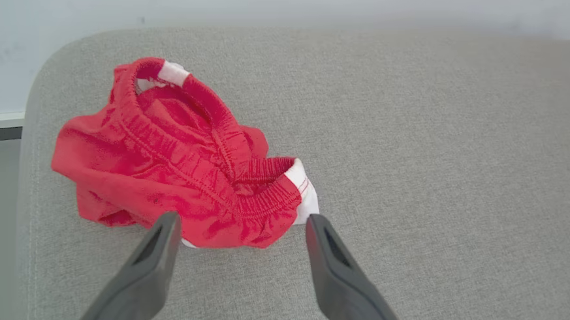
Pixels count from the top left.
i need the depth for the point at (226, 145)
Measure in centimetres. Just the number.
17.9

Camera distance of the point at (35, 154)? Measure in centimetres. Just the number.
22.8

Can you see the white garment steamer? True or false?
false

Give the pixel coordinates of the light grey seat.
(450, 203)

